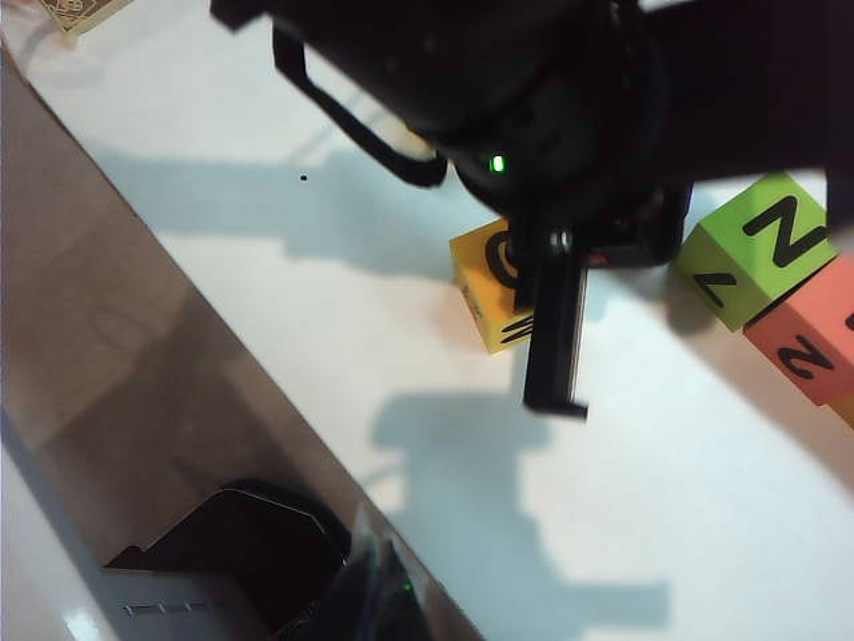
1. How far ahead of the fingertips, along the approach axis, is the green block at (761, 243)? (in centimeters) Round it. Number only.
20
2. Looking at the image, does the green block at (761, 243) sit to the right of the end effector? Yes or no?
yes
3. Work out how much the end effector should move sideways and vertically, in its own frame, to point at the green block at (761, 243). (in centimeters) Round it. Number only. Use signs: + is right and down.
16, 4
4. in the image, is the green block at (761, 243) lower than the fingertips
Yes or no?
no
